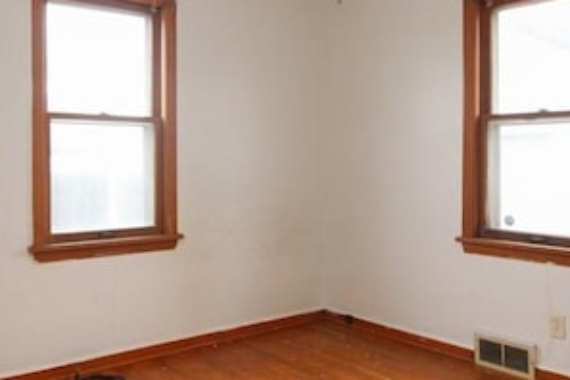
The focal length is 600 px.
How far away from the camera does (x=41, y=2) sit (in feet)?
10.8

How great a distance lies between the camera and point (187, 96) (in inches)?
156

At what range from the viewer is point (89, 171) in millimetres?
3595

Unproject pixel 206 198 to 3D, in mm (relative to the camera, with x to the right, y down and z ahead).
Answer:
(-545, 58, 4097)

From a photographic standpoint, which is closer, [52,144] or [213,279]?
[52,144]

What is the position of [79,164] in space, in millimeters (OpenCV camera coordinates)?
(-1237, -156, 3548)

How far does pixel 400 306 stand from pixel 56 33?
2874mm

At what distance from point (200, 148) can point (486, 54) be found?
6.32ft

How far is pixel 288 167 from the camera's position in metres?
4.61

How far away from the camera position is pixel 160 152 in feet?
12.7

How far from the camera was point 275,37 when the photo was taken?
4.49 metres

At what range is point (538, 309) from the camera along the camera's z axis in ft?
11.6

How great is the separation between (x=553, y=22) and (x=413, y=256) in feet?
5.55

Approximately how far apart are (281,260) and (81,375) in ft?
5.62

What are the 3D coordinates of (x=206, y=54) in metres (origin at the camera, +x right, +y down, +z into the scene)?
(-0.54, -0.92, 4.07)

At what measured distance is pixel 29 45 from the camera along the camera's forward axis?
3.25 meters

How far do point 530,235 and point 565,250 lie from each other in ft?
0.89

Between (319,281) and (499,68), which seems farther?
(319,281)

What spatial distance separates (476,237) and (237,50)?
204 centimetres

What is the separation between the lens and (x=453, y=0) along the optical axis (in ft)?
12.8

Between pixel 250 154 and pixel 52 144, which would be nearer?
pixel 52 144
